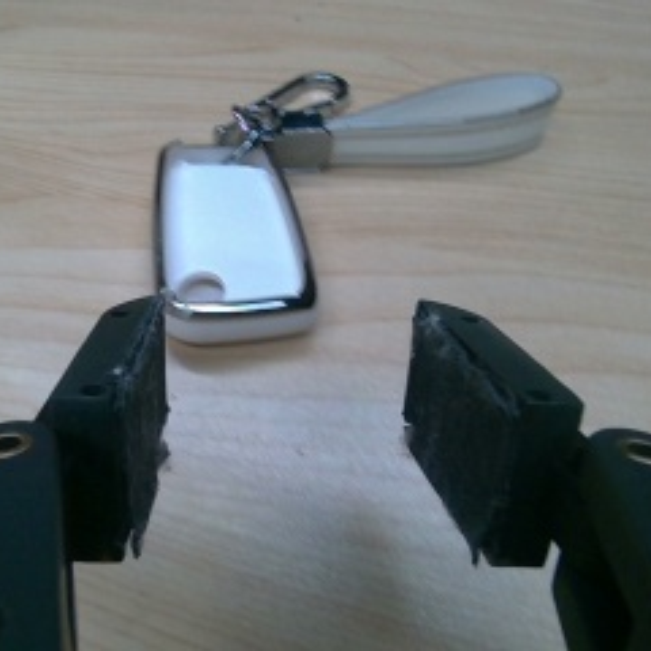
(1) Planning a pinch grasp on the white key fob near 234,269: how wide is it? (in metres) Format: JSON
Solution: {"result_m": 0.038}
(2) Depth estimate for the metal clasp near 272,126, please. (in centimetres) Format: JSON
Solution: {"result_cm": 17.9}
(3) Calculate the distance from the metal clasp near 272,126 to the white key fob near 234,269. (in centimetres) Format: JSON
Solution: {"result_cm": 5.6}
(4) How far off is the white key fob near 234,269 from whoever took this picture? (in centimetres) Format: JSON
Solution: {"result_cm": 14.9}
